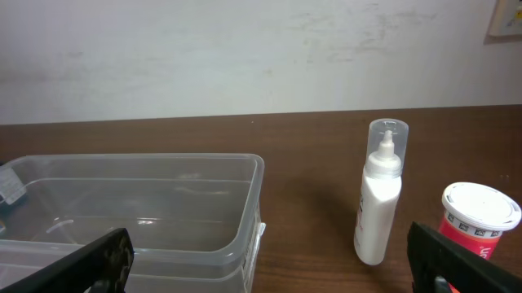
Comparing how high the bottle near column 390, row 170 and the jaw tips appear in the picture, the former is higher.
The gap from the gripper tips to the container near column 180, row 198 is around 0.245 meters.
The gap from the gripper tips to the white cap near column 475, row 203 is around 0.180 meters.
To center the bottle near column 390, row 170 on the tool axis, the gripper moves 0.108 meters to the right and 0.038 meters down.
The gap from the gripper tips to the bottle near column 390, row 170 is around 0.165 meters.
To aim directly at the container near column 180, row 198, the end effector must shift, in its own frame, down.
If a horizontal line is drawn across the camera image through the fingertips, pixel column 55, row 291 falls below it.
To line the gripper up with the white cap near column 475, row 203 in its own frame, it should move 0.154 meters to the right and 0.044 meters down.
